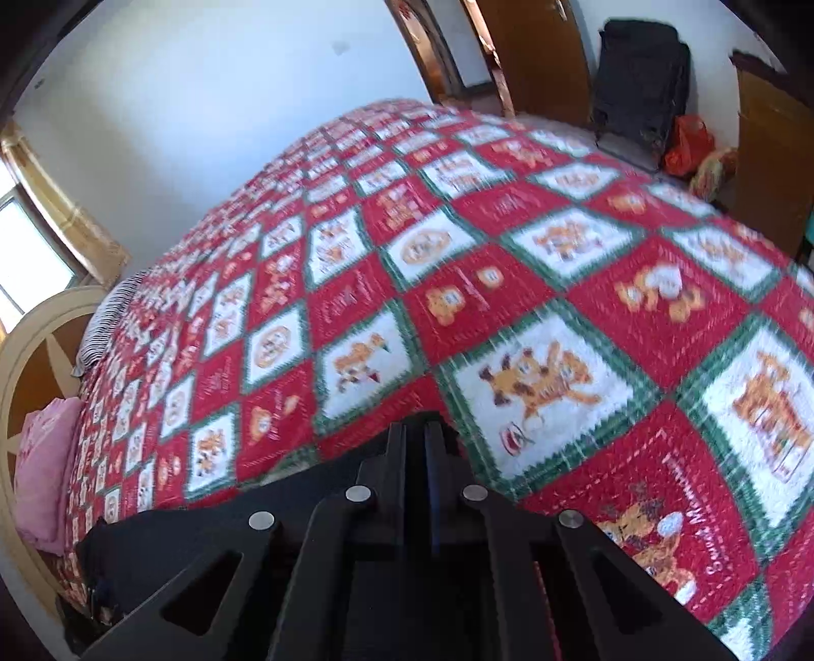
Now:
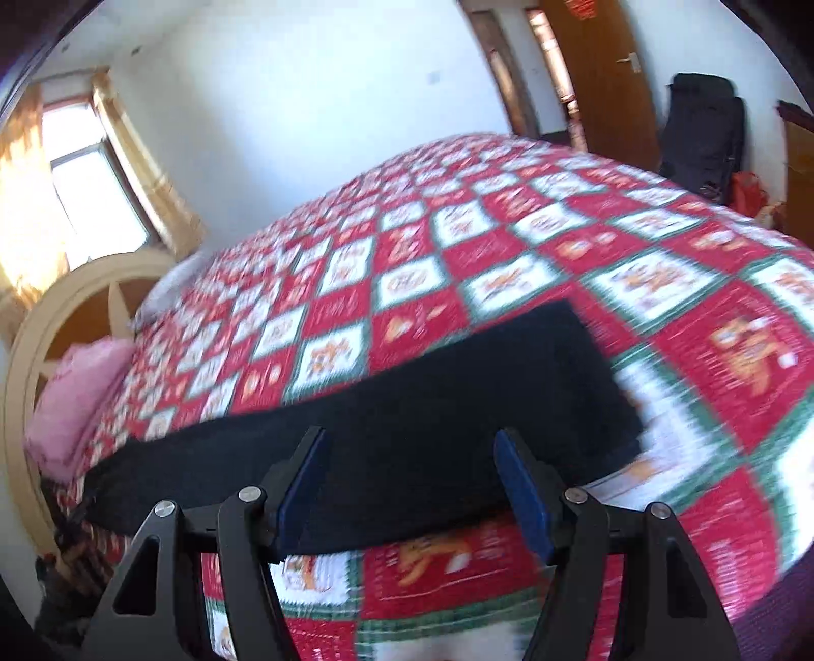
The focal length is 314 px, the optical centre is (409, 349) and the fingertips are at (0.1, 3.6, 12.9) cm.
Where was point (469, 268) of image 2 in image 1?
[329, 328]
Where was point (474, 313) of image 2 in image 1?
[323, 412]
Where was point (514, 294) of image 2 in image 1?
[366, 387]
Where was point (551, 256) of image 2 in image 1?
[418, 313]
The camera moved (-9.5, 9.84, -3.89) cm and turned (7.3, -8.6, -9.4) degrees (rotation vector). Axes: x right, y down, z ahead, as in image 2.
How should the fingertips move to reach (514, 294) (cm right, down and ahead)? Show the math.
Match in image 1: (366, 387)
Lens distortion: small
With the camera's turn undone = (366, 387) rotated by (-7.3, 8.6, 9.4) degrees = (404, 424)
Disparity in y = 424 - 294 = 130 px
Pixels from centre = 424 - 349 = 75 px
Depth = (focal length · move down - pixels from centre · move ahead) / disparity = (314 · 9.84 - 75 · (-3.89)) / 130 = (3089.76 - (-291.75)) / 130 = 3381.51 / 130 = 26.0 cm
Right of the camera ≈ 9.1 cm
Down from the camera ≈ -4.8 cm
Offset = (right, down, depth) - fingertips = (9.1, -4.8, 26.0) - (0.1, 3.6, 12.9) = (9.0, -8.4, 13.1) cm
Is that point where the fingertips would close? no
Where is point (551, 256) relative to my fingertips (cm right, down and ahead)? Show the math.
Match in image 1: (418, 313)
Lens distortion: too large to triangulate
Estimated depth ≈ 27.1 cm
Right of the camera ≈ 13.7 cm
Down from the camera ≈ -9.0 cm
Offset = (right, down, depth) - fingertips = (13.7, -9.0, 27.1) - (0.1, 3.6, 12.9) = (13.6, -12.6, 14.2) cm
Is that point where the fingertips would close? no
